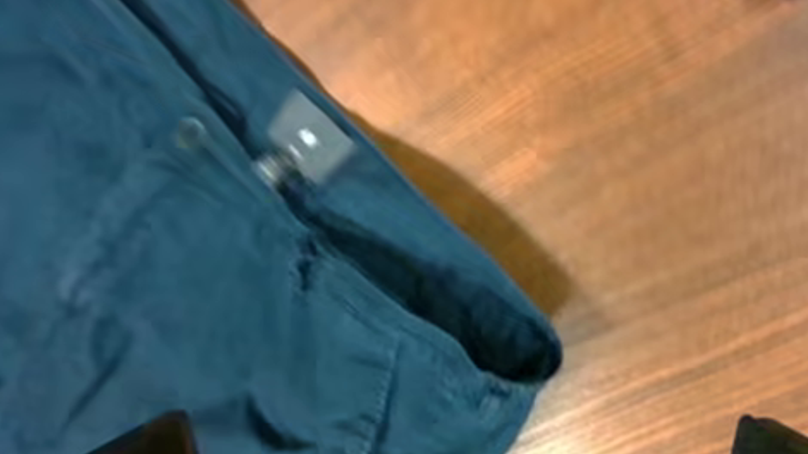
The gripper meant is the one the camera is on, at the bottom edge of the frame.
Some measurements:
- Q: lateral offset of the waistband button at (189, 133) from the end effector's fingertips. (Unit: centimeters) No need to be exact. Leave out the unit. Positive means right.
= -16
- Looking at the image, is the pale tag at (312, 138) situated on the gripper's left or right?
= left
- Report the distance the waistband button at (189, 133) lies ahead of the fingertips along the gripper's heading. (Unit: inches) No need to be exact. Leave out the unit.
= 9
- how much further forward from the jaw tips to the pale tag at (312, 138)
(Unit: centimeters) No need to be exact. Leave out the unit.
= 21
